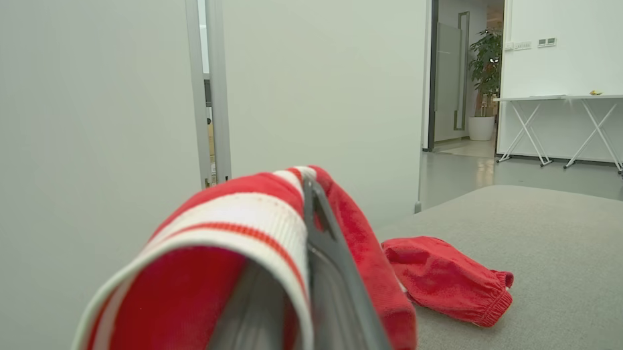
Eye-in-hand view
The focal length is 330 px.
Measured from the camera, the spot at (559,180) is 2.93 m away.
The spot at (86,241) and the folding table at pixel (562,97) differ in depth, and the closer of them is the spot at (86,241).
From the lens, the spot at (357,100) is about 1.13 m away.
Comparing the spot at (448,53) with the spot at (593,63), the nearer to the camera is the spot at (593,63).
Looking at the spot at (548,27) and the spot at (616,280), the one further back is the spot at (548,27).
